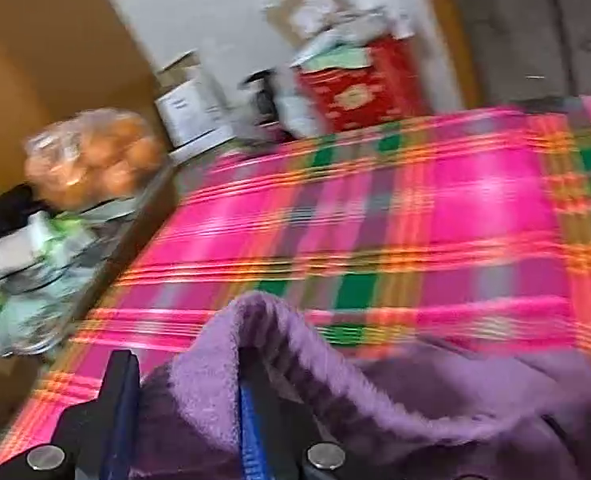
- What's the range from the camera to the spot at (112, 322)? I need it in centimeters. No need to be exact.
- About 43 centimeters.
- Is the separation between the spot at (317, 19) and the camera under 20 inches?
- No.
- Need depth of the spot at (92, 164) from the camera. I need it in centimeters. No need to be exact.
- About 97 centimeters.
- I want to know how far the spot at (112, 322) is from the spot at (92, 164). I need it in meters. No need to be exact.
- About 0.65 meters.
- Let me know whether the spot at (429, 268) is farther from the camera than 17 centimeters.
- Yes.
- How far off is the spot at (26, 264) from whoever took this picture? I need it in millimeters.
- About 933 millimeters.
